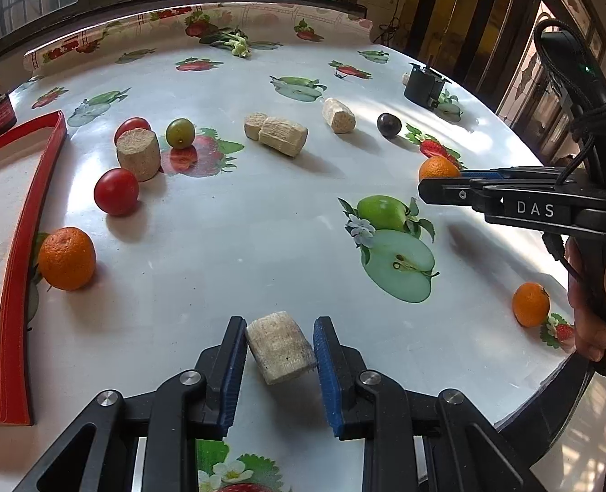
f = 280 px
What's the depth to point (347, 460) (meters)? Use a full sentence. From where the picture was taken, point (347, 460) is about 0.101 m away.
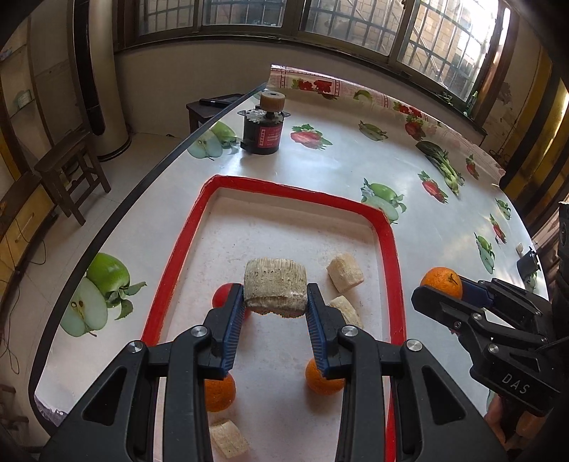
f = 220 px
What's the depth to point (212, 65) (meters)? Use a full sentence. From where the picture was taken, point (212, 65) is about 1.083 m away.
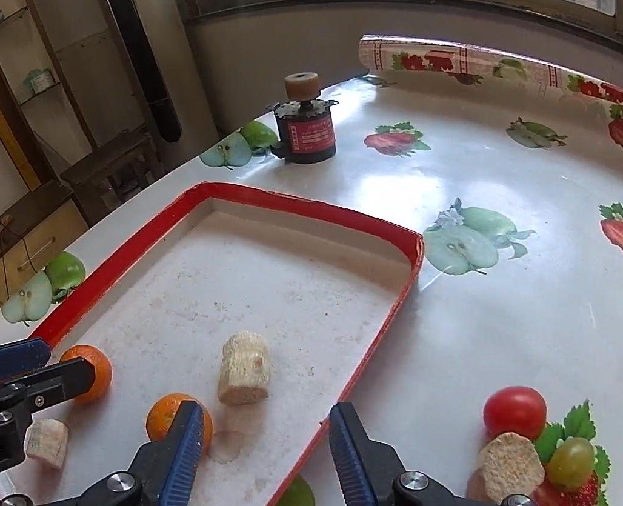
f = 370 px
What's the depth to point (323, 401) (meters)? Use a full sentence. From where the picture was taken, point (323, 401) is about 0.188 m away.
